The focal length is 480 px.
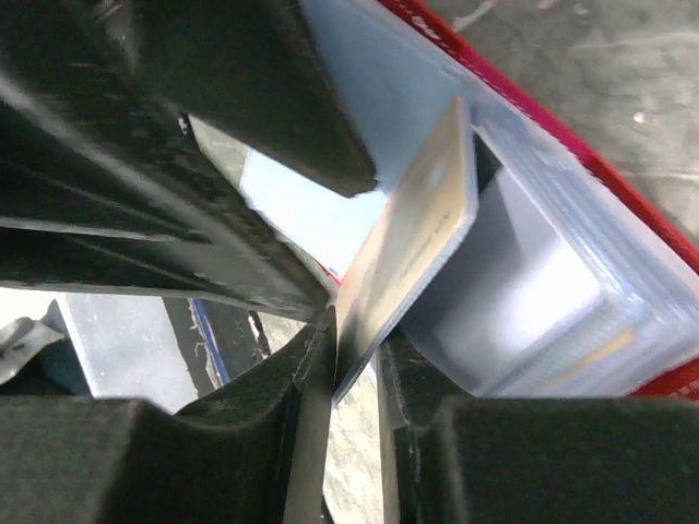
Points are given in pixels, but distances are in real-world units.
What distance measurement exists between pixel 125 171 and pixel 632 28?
10.9cm

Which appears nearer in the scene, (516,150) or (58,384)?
(516,150)

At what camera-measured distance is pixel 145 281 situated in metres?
0.116

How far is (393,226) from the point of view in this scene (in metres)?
0.134

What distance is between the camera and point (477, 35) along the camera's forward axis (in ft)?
0.417

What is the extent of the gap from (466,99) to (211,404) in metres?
0.093

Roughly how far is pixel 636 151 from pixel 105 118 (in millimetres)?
109

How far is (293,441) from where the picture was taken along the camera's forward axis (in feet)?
0.228

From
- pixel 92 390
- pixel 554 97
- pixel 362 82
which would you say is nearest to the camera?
pixel 554 97

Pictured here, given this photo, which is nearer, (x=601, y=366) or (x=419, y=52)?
(x=601, y=366)

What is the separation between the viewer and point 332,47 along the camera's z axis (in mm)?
134

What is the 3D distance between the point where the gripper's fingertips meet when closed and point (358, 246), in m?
0.030

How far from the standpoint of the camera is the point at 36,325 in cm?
104.2

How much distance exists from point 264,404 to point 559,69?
0.103 m

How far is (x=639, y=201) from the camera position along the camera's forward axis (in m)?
0.106

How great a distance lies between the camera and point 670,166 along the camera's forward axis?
102 millimetres

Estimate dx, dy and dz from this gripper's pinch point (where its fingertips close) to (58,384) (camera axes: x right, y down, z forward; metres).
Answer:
(-0.630, 0.248, 0.901)

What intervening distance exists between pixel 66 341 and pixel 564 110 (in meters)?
1.153

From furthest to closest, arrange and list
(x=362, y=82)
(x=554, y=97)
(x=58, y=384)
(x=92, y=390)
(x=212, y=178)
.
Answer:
(x=58, y=384) > (x=92, y=390) > (x=362, y=82) > (x=554, y=97) > (x=212, y=178)

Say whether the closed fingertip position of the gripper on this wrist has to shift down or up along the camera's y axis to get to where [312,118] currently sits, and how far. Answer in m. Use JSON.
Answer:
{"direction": "up", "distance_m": 0.057}

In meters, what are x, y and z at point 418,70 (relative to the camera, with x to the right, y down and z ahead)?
(0.019, -0.052, 0.126)

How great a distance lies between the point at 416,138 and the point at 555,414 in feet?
0.372

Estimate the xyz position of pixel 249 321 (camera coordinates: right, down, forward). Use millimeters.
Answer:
(-56, 34, 271)

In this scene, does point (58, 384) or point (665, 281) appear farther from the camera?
point (58, 384)

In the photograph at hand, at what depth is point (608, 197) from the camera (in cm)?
10.8

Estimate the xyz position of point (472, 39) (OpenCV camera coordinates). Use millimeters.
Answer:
(34, -61, 129)

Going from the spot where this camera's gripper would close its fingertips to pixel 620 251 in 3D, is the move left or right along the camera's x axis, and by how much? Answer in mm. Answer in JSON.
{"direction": "right", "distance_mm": 56}
